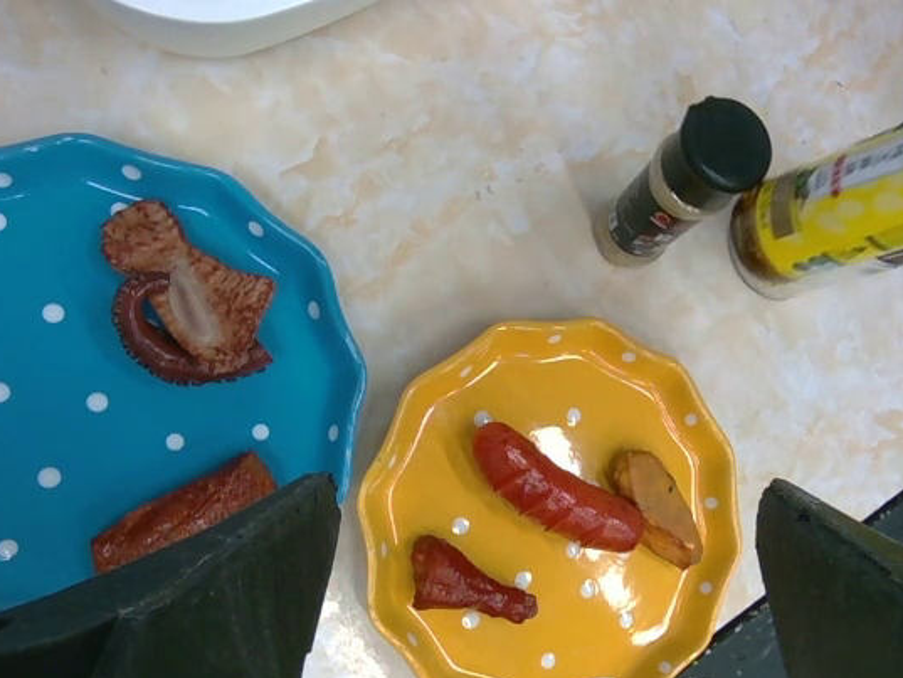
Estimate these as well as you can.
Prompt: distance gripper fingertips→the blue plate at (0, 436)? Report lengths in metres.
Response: 0.239 m

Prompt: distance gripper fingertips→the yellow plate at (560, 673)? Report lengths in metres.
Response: 0.232 m

